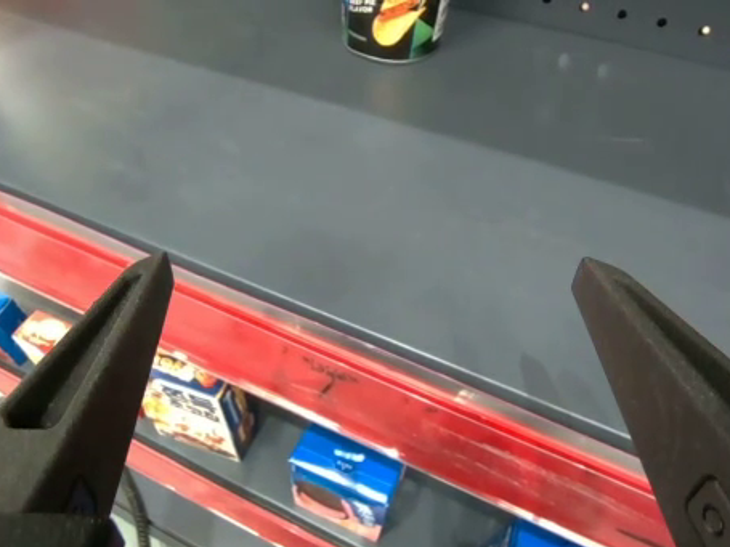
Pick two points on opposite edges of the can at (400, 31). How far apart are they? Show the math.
True size ≈ 5.8 cm
Edges: (344, 31), (442, 31)
Size in pixels = 442 − 344 = 98 px
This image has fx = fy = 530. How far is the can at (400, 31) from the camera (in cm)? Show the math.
Depth = focal length × true size / size in pixels = 530 × 5.8 / 98 = 31.4 cm
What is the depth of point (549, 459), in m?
0.18
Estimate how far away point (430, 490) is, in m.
0.54
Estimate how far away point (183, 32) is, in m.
0.34
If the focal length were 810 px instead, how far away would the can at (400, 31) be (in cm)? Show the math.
Depth = focal length × true size / size in pixels = 810 × 5.8 / 98 = 47.9 cm
